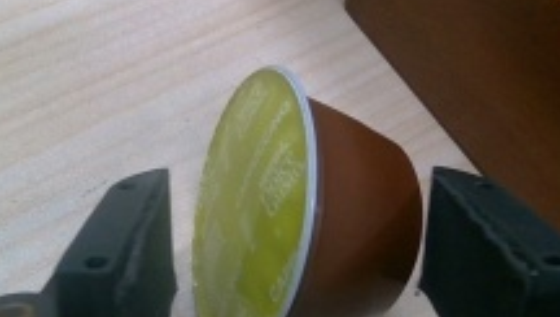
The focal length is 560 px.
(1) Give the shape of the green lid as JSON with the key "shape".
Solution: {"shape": "round"}
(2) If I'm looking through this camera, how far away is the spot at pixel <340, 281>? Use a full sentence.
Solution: The camera is separated from the spot at pixel <340, 281> by 0.075 m.
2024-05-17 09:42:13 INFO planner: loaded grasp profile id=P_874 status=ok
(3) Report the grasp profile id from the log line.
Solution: P_874
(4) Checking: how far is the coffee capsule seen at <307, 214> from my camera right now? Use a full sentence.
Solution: The range from the camera to the coffee capsule seen at <307, 214> is 0.070 m.
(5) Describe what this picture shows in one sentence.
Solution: A brown coffee capsule with a green lid lies on a pale wood-grain surface between two dark gripper fingers, with a brown object in the top right corner.
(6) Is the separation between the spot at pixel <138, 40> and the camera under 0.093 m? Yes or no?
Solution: no
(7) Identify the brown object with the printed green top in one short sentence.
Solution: It is a coffee capsule.
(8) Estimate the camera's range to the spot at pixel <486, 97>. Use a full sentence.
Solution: The spot at pixel <486, 97> sits 0.132 m from the camera.
